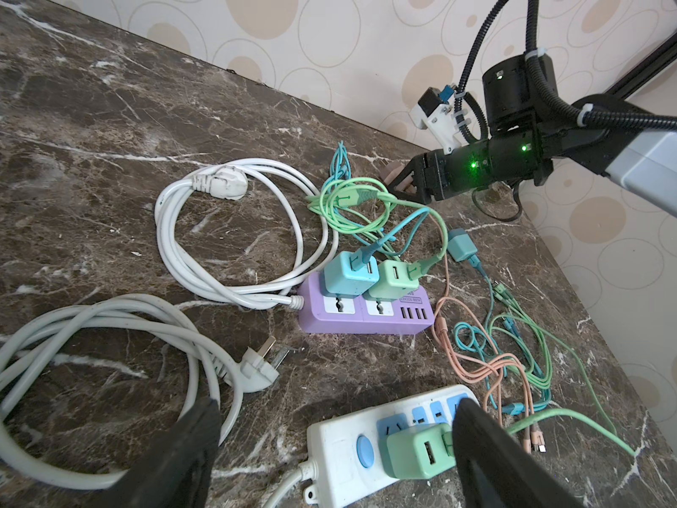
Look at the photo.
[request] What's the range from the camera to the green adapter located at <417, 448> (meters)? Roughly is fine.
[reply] around 0.20 meters
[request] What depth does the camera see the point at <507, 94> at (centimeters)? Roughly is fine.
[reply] around 34 centimeters
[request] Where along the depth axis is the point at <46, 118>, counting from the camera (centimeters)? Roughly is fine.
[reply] around 26 centimeters
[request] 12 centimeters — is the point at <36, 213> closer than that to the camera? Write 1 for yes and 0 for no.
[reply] 0
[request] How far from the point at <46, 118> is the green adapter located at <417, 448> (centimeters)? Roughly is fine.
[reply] around 42 centimeters
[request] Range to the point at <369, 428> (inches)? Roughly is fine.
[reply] around 9 inches
